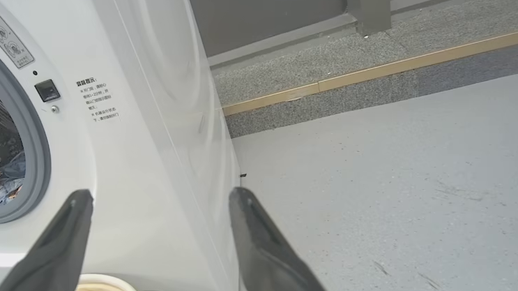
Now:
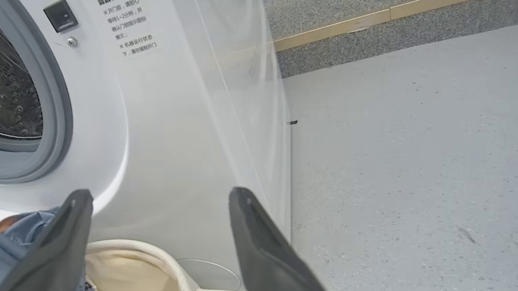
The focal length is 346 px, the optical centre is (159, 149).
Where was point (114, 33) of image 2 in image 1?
[87, 105]
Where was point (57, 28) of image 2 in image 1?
[44, 99]
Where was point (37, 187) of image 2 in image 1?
[14, 227]
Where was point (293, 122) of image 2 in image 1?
[242, 175]
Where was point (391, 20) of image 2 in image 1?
[321, 91]
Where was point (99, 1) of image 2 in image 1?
[77, 83]
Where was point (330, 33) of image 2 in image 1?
[272, 100]
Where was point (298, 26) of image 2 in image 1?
[245, 94]
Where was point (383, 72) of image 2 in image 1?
[317, 134]
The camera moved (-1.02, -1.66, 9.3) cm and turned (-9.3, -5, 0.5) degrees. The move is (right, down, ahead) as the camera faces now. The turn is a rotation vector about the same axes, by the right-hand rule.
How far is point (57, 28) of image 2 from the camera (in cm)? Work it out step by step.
Same point in image 1: (44, 99)
Lens distortion: small
With the camera's turn undone = (44, 99) rotated by (9.3, 5, -0.5) degrees = (72, 43)
Disparity in x = 72 - 57 = 15 px
Pixels from centre = 72 - 159 = -87 px
Depth = (focal length × move right - pixels from centre × move ahead) / disparity = (346 × (-1.02) - (-87) × 9.3) / 15 = (-352.92 - (-809.1)) / 15 = 456.18 / 15 = 30.4 cm
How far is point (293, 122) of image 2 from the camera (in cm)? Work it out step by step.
Same point in image 1: (242, 175)
Lens distortion: small
With the camera's turn undone = (242, 175) rotated by (9.3, 5, -0.5) degrees = (275, 118)
Disparity in x = 275 - 293 = -18 px
Pixels from centre = 275 - 159 = 116 px
Depth = (focal length × move right - pixels from centre × move ahead) / disparity = (346 × (-1.02) - 116 × 9.3) / (-18) = (-352.92 - 1078.8) / (-18) = -1431.72 / (-18) = 79.5 cm
